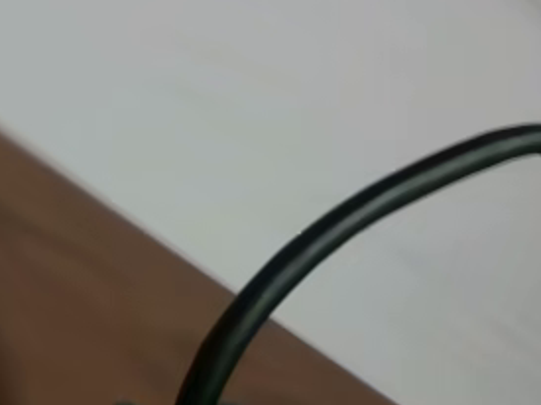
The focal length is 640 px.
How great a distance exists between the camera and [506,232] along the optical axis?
56.0cm

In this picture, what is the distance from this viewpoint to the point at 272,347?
620mm

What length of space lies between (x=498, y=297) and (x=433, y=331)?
0.07 meters

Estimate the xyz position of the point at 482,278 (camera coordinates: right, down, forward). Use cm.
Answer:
(18.3, 6.6, 58.8)

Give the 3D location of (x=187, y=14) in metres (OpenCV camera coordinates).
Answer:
(-0.064, -0.143, 0.485)

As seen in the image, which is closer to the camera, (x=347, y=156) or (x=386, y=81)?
(x=386, y=81)

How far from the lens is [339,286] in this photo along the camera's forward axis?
0.61 metres

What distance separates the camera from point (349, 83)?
1.648ft

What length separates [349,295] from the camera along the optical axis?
0.62 m

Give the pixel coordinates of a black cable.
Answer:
(530, 150)

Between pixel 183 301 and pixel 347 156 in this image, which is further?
pixel 183 301

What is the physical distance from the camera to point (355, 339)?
646 mm

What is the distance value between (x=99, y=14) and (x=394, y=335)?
40.1cm

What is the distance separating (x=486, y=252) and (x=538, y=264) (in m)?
0.04

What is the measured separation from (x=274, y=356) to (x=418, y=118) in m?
0.26

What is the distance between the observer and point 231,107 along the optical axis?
1.715 feet

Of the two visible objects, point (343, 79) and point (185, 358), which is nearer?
point (343, 79)

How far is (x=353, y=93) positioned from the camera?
1.663 ft
